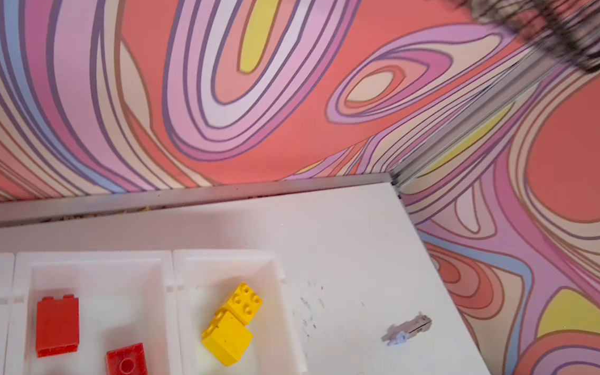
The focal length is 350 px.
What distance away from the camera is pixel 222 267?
36.3 cm

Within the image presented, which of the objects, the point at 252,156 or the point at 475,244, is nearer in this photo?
the point at 252,156

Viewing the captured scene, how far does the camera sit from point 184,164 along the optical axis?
0.440 meters

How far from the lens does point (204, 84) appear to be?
35.5cm

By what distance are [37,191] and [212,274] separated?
0.208 metres

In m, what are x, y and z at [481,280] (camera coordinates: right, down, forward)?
(0.323, 0.159, 0.665)

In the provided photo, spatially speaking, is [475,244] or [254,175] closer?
[254,175]

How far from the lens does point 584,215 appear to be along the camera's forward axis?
21.82 inches

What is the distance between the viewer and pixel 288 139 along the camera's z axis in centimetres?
50.4

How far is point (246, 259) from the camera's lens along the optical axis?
36.7 cm

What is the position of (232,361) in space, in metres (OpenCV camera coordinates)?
(-0.072, 0.169, 0.354)

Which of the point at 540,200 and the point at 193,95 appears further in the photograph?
the point at 540,200

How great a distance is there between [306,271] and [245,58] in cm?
27.6

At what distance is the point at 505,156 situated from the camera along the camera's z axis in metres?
0.630

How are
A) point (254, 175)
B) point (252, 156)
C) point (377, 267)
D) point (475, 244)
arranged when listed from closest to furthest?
point (252, 156), point (254, 175), point (377, 267), point (475, 244)

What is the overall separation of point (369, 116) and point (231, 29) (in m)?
0.284

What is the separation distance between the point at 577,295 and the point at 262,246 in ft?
1.566

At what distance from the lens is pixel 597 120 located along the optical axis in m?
0.541

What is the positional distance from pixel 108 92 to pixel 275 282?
238mm

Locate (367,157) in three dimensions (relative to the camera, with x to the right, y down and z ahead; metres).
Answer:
(0.118, -0.049, 0.664)

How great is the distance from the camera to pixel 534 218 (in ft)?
1.972

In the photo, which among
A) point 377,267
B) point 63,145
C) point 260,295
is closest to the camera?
point 63,145

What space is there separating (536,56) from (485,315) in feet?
1.343
